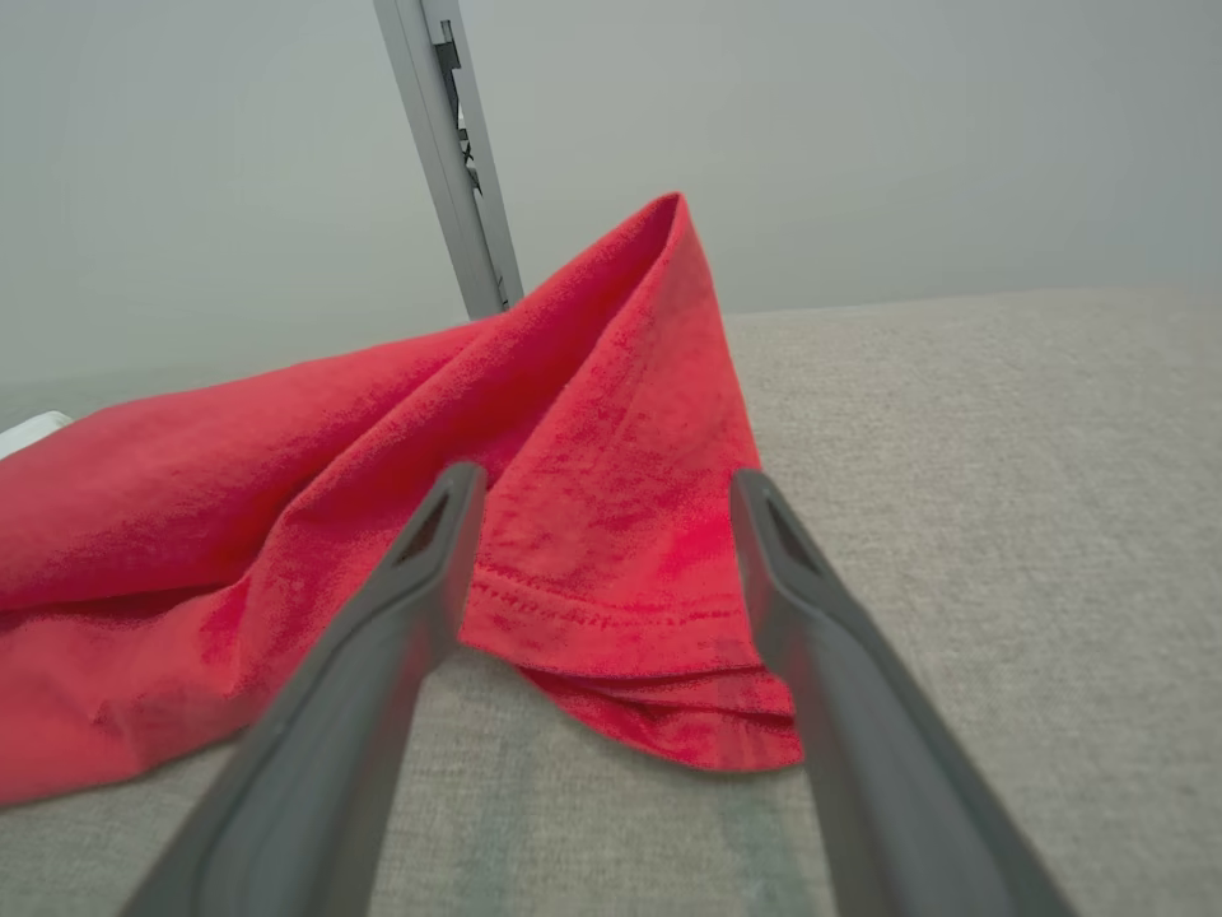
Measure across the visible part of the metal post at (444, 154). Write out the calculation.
Actual size ≈ 6.5 cm
Endpoints: (421, 160), (489, 145)
Size in the image = √((489 - 421)² + (160 - 145)²) = 70 px
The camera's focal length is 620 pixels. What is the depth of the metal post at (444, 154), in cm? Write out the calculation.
Distance from the camera = focal length × actual size / size in the image = 620 × 6.5 / 70 = 57.6 cm
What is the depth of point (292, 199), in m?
0.586
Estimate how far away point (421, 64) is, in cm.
51.7
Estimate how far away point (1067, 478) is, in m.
0.191
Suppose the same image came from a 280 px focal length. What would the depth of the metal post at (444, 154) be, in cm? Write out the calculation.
Distance from the camera = focal length × actual size / size in the image = 280 × 6.5 / 70 = 26.0 cm
